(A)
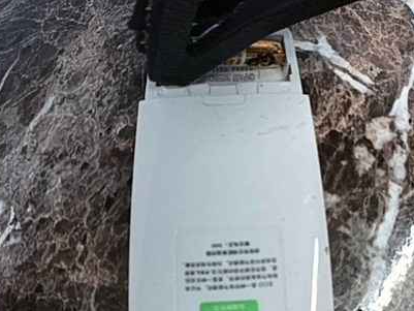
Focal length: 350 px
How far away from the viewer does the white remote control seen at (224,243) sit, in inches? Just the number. 3.6
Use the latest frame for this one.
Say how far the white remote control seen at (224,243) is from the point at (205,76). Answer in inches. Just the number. 2.2
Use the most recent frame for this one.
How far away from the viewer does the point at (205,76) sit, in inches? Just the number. 4.6
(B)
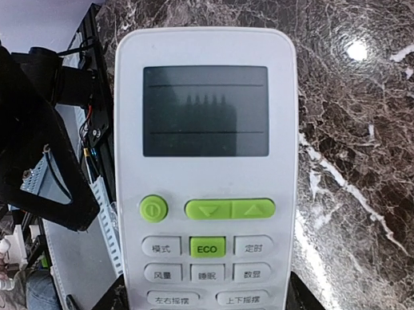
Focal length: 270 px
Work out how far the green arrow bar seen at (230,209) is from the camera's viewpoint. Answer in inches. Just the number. 3.0
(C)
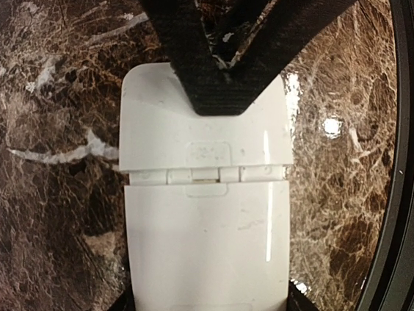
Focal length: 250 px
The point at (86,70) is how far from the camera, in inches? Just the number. 3.8
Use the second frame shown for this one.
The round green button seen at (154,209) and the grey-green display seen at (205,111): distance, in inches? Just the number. 1.2
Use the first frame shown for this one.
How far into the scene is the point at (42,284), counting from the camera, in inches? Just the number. 4.1
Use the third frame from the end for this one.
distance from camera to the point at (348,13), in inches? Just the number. 5.7
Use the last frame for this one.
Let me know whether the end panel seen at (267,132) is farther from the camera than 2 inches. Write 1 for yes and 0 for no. 1
